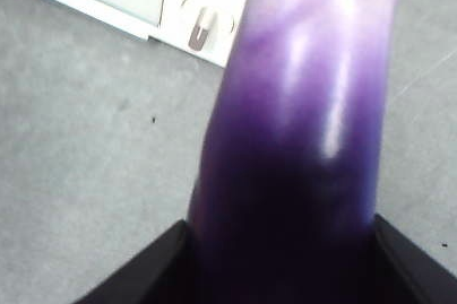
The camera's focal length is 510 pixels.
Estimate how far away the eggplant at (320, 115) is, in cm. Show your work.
Physical size: about 3.4 cm
Edge pixels: (214, 108), (381, 119)
Size in the image = sqrt((381 - 214)^2 + (119 - 108)^2) = 167 px
Depth = focal length * physical size / size in the image = 510 * 3.4 / 167 = 10.4 cm
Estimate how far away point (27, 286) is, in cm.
31.8
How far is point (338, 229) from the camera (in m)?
0.096
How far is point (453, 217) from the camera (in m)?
0.427
